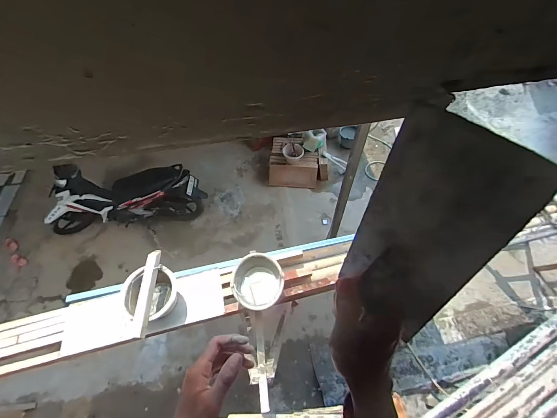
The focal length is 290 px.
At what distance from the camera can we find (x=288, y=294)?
1414 millimetres

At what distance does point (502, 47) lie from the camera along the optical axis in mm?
236

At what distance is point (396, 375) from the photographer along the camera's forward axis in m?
2.419

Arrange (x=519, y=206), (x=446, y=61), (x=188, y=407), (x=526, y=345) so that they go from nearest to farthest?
1. (x=519, y=206)
2. (x=446, y=61)
3. (x=188, y=407)
4. (x=526, y=345)

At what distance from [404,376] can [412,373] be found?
0.232 ft

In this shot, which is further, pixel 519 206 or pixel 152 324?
pixel 152 324

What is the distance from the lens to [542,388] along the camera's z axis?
1.162 m

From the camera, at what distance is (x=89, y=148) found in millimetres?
245

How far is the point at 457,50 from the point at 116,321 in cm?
162.2

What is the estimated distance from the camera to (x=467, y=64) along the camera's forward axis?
9.61 inches

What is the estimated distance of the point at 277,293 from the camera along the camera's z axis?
4.110ft

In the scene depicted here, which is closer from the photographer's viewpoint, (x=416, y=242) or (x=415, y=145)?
(x=415, y=145)

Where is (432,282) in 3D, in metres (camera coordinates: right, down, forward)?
(0.144, 0.069, 0.273)

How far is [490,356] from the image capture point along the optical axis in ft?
7.330

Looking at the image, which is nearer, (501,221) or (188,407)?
(501,221)

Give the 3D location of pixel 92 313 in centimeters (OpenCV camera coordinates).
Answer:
(-90.1, 50.8, 140.0)

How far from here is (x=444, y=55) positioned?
0.796ft

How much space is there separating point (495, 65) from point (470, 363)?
276.2 cm

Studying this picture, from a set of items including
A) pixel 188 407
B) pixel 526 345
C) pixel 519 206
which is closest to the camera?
pixel 519 206

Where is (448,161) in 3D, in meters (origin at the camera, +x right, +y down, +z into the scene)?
(0.111, -0.031, 0.193)

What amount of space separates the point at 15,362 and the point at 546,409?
2.300 metres

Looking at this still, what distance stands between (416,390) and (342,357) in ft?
8.800

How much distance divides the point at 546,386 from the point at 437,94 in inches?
60.39
